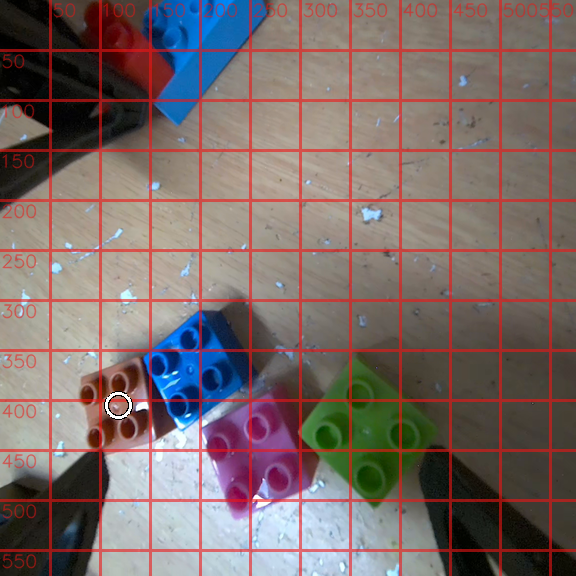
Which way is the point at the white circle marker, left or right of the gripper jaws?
Left, judging by the image.

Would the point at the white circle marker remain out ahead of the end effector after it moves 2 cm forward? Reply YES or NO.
YES

